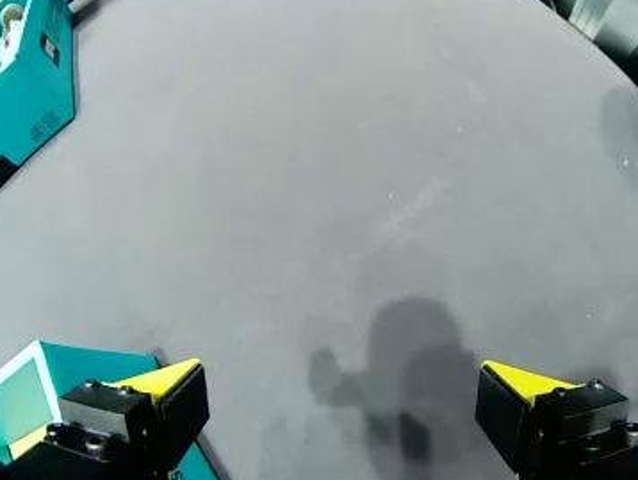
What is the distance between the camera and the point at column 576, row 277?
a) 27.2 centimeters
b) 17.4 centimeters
a
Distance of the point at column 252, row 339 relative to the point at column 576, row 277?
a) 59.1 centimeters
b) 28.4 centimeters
b
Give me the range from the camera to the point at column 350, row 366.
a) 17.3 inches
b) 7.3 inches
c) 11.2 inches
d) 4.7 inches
c
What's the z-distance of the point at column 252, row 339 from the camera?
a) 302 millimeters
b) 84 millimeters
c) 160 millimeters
a
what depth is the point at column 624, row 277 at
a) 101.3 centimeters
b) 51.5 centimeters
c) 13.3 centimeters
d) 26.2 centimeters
d
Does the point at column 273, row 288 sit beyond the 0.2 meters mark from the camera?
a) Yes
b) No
a
